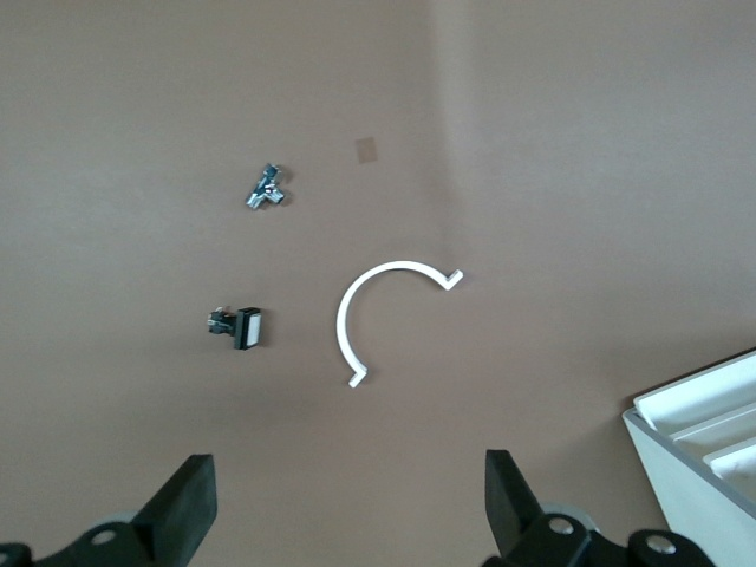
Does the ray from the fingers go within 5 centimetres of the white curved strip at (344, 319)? Yep
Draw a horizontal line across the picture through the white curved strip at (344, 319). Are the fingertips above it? Nope
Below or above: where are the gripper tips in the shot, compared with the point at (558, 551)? Above
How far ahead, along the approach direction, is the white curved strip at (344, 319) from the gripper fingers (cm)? 41.5 centimetres
